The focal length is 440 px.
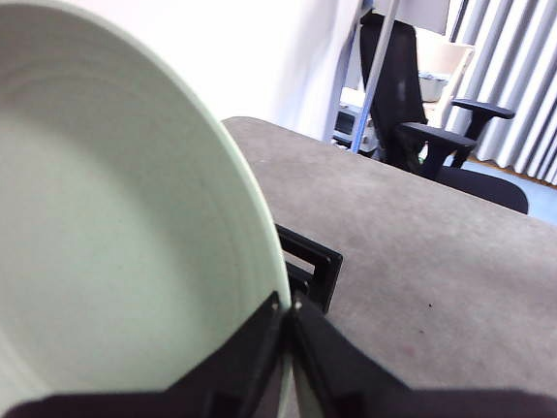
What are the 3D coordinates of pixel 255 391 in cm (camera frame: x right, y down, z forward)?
(-0.4, 3.5, 8.4)

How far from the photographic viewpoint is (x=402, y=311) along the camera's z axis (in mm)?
518

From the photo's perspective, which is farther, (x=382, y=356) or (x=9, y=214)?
(x=382, y=356)

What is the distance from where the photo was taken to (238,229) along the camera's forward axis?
0.141 meters

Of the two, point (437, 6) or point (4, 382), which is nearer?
point (4, 382)

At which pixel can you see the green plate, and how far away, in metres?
(96,245), 0.172 metres

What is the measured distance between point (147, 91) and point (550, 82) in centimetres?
351.9

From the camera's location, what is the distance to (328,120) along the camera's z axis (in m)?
1.570

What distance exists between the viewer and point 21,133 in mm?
167

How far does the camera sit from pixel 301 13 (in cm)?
112.1

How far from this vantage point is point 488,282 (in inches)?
23.44

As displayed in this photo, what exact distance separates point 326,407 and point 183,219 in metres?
0.095

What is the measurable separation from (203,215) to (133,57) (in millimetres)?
54

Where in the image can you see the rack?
[310,269]

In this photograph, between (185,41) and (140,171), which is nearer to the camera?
(140,171)

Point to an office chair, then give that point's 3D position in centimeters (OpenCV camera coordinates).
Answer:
(424, 129), at (46.2, -25.1, 139.0)

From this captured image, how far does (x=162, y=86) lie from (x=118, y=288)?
82 millimetres

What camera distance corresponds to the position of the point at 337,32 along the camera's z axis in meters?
1.361

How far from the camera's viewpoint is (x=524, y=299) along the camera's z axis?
0.576 m

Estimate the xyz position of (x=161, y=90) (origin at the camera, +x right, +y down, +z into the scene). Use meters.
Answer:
(-0.036, -0.036, 0.137)
